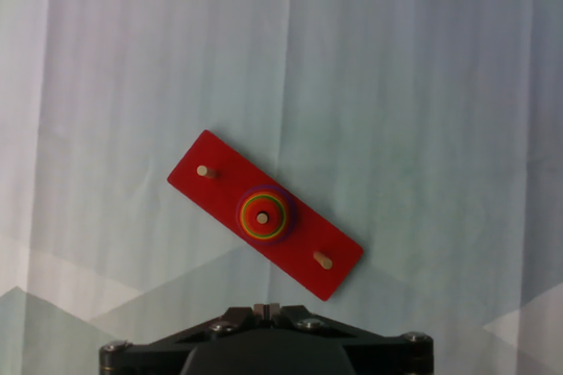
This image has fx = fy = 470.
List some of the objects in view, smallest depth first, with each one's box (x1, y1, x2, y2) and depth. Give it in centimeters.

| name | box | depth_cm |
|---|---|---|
| colorful stacking ring | [237, 186, 295, 244] | 36.0 |
| red wooden peg board | [168, 130, 363, 301] | 39.7 |

